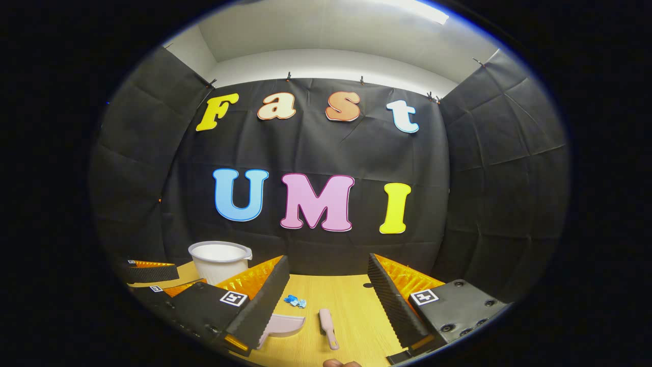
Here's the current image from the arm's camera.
**Question:** Say the depth of the point at (239, 157).
**Answer:** 77 centimeters

**Question:** What's the depth to the point at (428, 217)?
**Answer:** 80 centimeters

**Question:** i need the depth for the point at (318, 196)
**Answer:** 80 centimeters

**Question:** Estimate depth: the point at (260, 129).
**Answer:** 79 centimeters

**Question:** In this picture, how far from the camera is the point at (456, 209)?
**Answer:** 71 centimeters

**Question:** Tell me the distance from the camera to the point at (238, 87).
**Answer:** 78 centimeters

